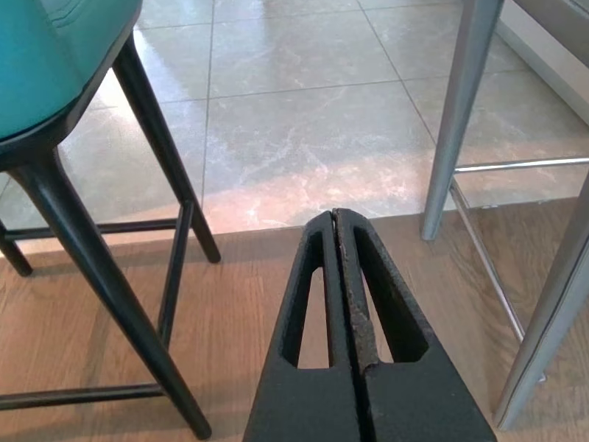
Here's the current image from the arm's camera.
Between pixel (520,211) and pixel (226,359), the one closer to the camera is pixel (226,359).
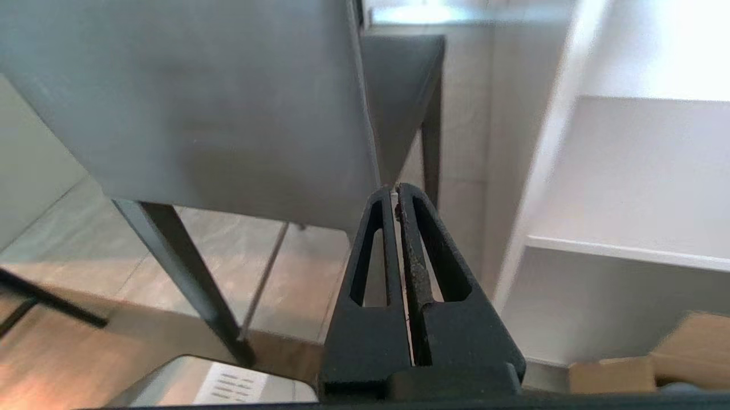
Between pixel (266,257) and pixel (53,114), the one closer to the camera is pixel (53,114).
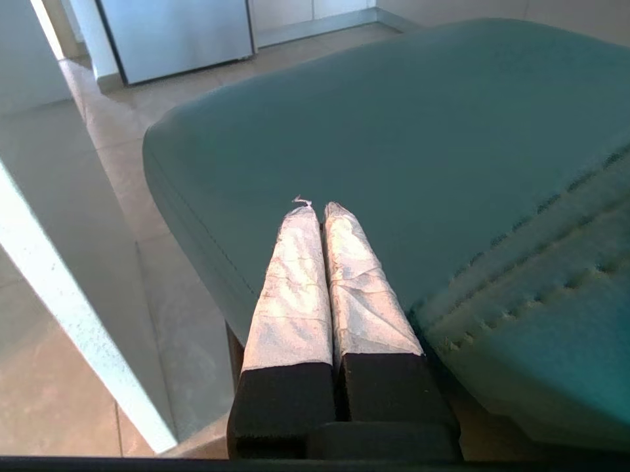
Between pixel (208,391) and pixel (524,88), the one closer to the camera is pixel (524,88).
